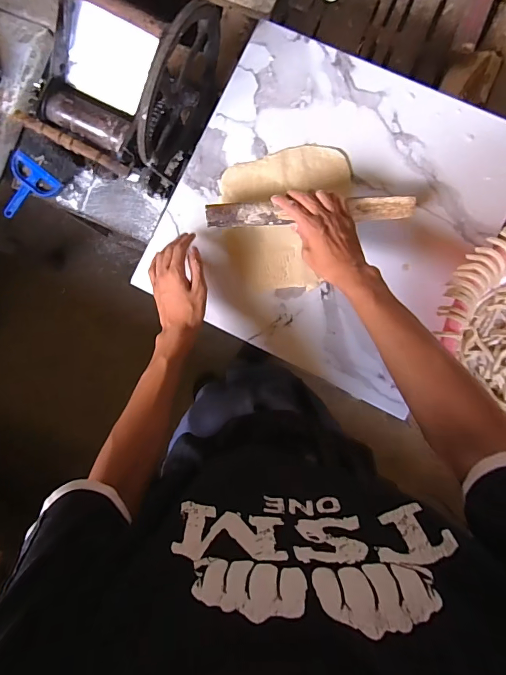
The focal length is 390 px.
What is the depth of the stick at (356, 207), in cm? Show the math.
Opposite edges: (206, 215), (416, 207)
Actual size ≈ 31.4 cm
Size in pixels = √((416 − 206)² + (215 − 207)²) = 210 px
Distance = focal length × actual size ÷ size in pixels = 390 × 31.4 ÷ 210 = 58.3 cm
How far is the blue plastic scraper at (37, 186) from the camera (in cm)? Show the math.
Opposite edges: (14, 151), (13, 216)
Actual size ≈ 15.0 cm
Size in pixels = √((14 − 13)² + (216 − 151)²) = 65 px
Distance = focal length × actual size ÷ size in pixels = 390 × 15.0 ÷ 65 = 90.0 cm
